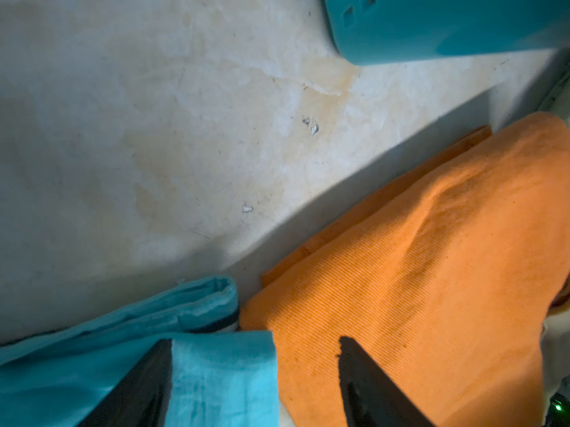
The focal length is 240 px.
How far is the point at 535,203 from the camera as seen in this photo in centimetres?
17.6

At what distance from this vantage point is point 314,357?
0.119 meters

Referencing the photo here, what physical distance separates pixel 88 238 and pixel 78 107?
0.047 m

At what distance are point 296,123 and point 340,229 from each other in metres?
0.061

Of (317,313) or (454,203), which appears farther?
(454,203)

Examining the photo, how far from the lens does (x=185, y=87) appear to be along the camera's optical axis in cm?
9.8

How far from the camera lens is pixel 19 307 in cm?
8.2

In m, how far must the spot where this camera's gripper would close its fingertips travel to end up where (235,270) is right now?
0.040

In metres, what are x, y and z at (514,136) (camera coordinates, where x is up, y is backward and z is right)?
(0.046, -0.165, 0.145)

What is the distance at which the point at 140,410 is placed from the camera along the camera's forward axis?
0.214 ft

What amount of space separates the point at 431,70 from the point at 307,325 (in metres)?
0.170

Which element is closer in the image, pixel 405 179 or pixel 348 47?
pixel 348 47

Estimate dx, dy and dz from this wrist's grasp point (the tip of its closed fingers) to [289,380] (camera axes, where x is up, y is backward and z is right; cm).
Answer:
(-2.7, -2.4, 1.0)

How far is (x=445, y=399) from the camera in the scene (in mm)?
190

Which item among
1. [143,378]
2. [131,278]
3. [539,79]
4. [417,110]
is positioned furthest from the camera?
[539,79]

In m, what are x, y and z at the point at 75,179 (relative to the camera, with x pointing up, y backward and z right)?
(0.012, -0.085, -0.081)

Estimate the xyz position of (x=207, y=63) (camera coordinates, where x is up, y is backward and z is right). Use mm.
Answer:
(61, -100, -34)

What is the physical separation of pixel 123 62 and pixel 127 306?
0.091 m

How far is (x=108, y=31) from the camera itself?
0.083 m

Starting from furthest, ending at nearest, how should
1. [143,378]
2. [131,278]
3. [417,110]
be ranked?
[417,110], [131,278], [143,378]

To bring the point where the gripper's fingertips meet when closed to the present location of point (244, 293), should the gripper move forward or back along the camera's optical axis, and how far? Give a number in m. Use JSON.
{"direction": "forward", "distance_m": 0.032}

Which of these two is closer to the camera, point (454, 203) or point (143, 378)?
point (143, 378)

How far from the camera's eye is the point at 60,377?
0.080 metres

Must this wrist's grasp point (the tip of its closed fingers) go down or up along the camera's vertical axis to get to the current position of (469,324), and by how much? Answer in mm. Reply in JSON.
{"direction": "down", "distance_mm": 23}

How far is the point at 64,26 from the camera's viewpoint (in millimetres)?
77

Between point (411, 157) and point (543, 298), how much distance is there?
0.537 ft
